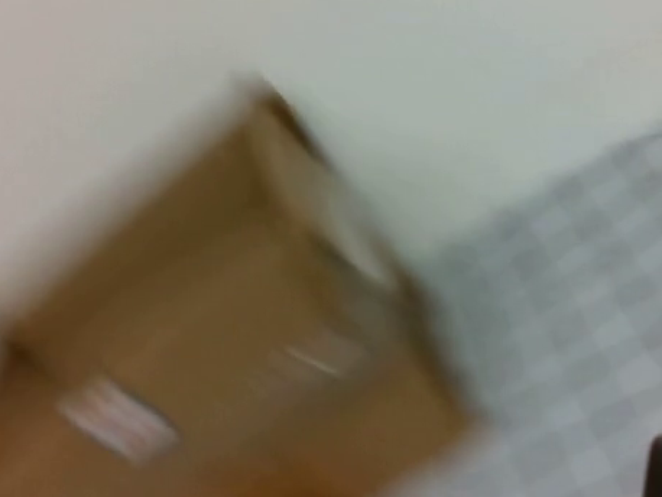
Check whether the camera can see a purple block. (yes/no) No.
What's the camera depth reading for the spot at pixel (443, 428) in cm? Maybe 47 cm.
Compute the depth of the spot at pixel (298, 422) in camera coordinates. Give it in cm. Estimated at 45 cm.
